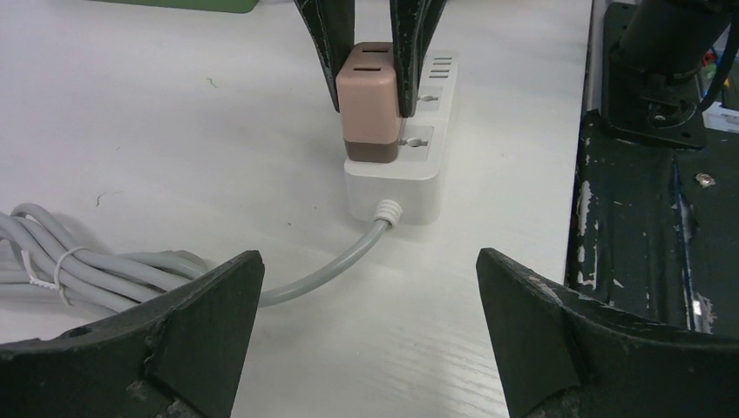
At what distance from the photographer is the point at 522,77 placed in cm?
33.0

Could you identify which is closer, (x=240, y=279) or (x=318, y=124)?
(x=240, y=279)

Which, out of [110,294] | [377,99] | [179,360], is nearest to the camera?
[179,360]

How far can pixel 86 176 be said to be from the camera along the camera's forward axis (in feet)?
0.888

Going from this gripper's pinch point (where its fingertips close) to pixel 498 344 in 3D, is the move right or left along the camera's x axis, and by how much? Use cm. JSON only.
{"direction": "right", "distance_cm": 4.3}

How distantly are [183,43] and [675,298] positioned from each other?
445 millimetres

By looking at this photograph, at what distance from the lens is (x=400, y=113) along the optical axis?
6.96 inches

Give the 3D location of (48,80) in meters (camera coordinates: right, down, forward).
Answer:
(-0.293, -0.116, 0.334)

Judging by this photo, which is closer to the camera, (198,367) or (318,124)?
(198,367)

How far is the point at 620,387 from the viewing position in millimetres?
64

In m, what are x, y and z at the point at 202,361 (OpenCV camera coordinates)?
(-0.045, 0.039, 0.097)

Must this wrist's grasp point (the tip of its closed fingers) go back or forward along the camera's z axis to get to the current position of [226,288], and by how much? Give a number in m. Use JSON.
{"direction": "back", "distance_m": 0.037}

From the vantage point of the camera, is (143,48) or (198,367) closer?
(198,367)

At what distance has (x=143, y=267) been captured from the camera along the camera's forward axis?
0.625 feet

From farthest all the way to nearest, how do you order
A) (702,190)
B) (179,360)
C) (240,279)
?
(702,190) > (240,279) > (179,360)

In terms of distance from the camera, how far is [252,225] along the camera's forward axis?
0.809ft

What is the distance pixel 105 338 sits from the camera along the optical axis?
0.068 metres

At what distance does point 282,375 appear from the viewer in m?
0.194

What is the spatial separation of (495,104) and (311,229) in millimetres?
185

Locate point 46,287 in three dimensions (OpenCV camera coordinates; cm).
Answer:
(-17.2, 4.0, 19.5)

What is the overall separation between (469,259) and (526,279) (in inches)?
4.91

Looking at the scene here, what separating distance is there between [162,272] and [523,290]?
0.176 meters

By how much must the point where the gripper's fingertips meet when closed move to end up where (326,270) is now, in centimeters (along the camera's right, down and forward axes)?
(-2.1, 1.0, 2.7)

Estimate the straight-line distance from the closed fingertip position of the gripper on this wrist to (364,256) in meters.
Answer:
0.084

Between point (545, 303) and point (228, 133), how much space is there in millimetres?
270

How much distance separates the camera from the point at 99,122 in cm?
30.2

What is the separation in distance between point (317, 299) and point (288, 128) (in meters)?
0.145
